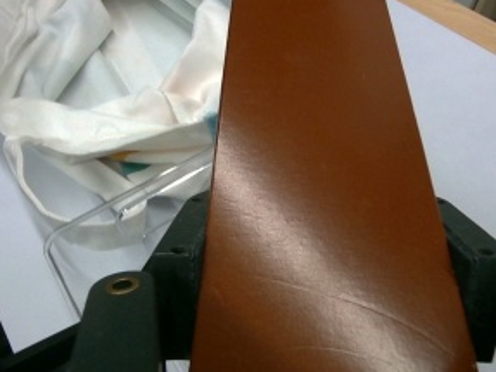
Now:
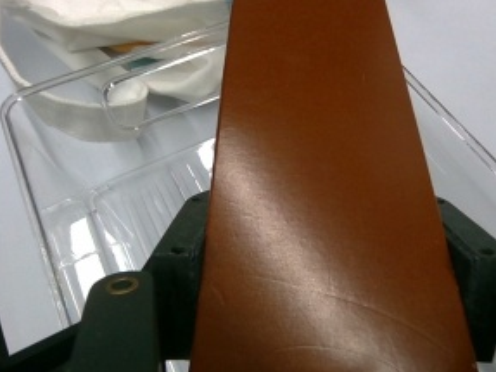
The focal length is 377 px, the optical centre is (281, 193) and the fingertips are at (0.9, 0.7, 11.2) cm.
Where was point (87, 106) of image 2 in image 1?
[102, 224]
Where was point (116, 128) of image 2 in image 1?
[126, 237]
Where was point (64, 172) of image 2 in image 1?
[82, 276]
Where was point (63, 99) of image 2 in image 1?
[83, 223]
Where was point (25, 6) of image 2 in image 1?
[38, 143]
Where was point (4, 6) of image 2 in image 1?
[24, 149]
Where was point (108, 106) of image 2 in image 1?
[119, 221]
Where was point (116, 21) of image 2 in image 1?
[116, 146]
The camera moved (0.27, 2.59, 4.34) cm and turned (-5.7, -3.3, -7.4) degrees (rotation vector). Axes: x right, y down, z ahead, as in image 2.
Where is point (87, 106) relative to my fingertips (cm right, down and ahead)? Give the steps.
Same point in image 1: (102, 224)
Lens distortion: small
Corrected for the turn = (102, 224) rotated by (5.7, 3.3, 7.4) degrees = (128, 165)
Disparity in y = 165 − 106 = 59 px
Pixels from centre = 165 − 193 = -28 px
Depth = (focal length × move down − pixels from centre × move ahead) ÷ disparity = (377 × 2.59 − (-28) × 4.34) ÷ 59 = (976.43 − (-121.52)) ÷ 59 = 1097.95 ÷ 59 = 18.6 cm
Right of the camera = (x − centre x) × depth ÷ focal length = (87 − 281) × 18.6 ÷ 377 = -9.6 cm
Down from the camera = (y − centre y) × depth ÷ focal length = (106 − 193) × 18.6 ÷ 377 = -4.3 cm
Offset = (right, down, depth) − fingertips = (-9.6, -4.3, 18.6) − (0.9, 0.7, 11.2) = (-10.5, -5.0, 7.4) cm
Would the fingertips close on that exact spot? no
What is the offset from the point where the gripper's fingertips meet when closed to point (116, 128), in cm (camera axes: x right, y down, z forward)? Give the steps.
Same point in image 1: (126, 237)
Lens distortion: small
Corrected for the turn = (126, 237) rotated by (5.7, 3.3, 7.4) degrees = (150, 180)
Disparity in y = 180 − 128 = 52 px
Pixels from centre = 180 − 193 = -13 px
Depth = (focal length × move down − pixels from centre × move ahead) ÷ disparity = (377 × 2.59 − (-13) × 4.34) ÷ 52 = (976.43 − (-56.42)) ÷ 52 = 1032.85 ÷ 52 = 19.9 cm
Right of the camera = (x − centre x) × depth ÷ focal length = (116 − 281) × 19.9 ÷ 377 = -8.7 cm
Down from the camera = (y − centre y) × depth ÷ focal length = (128 − 193) × 19.9 ÷ 377 = -3.4 cm
Offset = (right, down, depth) − fingertips = (-8.7, -3.4, 19.9) − (0.9, 0.7, 11.2) = (-9.6, -4.1, 8.7) cm
Would the fingertips close on that exact spot? no
